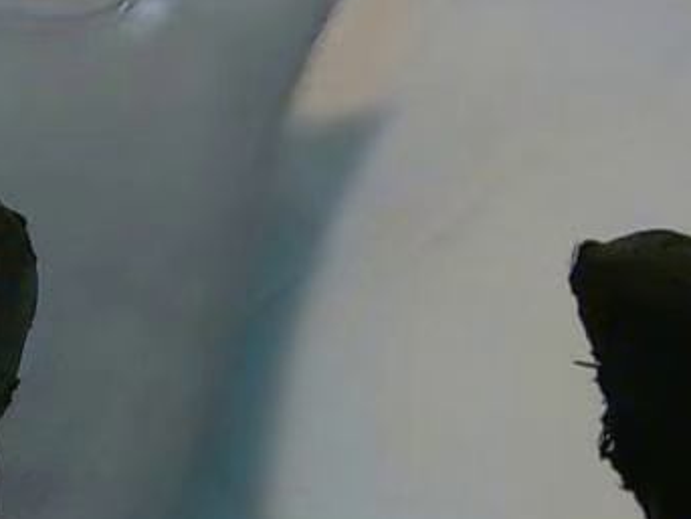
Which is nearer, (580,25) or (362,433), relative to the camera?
(362,433)

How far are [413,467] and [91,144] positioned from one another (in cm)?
13.8

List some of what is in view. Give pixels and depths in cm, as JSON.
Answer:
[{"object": "pillow", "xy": [7, 150], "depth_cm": 21.7}]

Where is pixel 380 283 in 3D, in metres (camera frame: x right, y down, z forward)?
(0.012, 0.009, 0.313)

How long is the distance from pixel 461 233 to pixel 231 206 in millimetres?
105

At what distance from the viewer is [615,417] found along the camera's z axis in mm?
99

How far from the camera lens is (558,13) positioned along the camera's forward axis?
41.1 cm

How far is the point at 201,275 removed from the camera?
234 millimetres

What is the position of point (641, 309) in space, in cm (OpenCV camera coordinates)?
(3.1, 0.5, 9.3)

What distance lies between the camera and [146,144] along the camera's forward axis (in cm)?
23.7

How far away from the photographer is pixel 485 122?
1.198 ft

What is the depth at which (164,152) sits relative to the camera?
0.24m

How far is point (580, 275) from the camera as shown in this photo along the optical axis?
0.11 metres

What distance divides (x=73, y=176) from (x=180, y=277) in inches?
1.60

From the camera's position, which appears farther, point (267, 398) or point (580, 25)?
point (580, 25)

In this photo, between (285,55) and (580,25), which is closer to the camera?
(285,55)

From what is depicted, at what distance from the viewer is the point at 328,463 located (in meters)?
0.27

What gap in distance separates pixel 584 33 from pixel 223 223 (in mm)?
231
